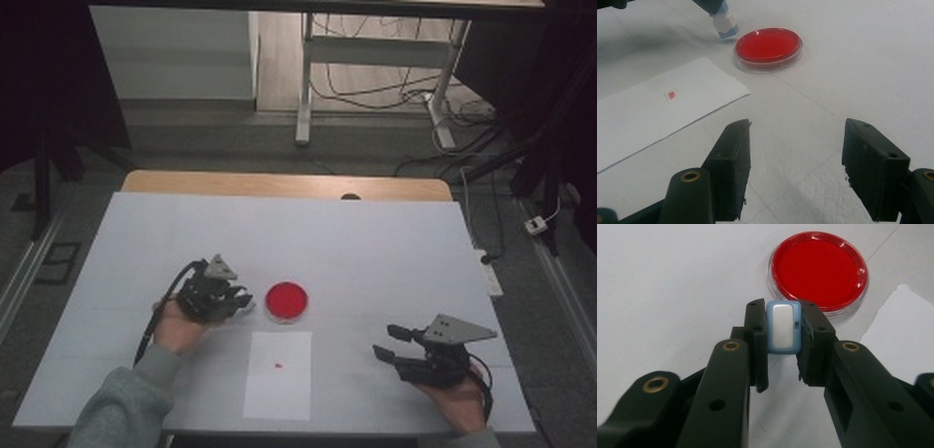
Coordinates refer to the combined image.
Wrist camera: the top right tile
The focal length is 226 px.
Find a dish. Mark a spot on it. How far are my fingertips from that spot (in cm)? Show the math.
Where the fingertips would meet: pixel (795, 137), depth ≈ 11.2 cm
Dish: pixel (767, 45), depth ≈ 26.0 cm
Ahead = object depth - fingertip depth = 26.0 - 11.2 = 14.8 cm
Right of the fingertips ≈ -2.0 cm
Down from the fingertips ≈ -9.7 cm
Distance = √(ahead² + right² + down²) = √(14.8² + (-2.0)² + (-9.7)²) = 17.8 cm
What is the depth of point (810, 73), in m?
0.24
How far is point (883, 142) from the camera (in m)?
0.08
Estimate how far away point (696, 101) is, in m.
0.22
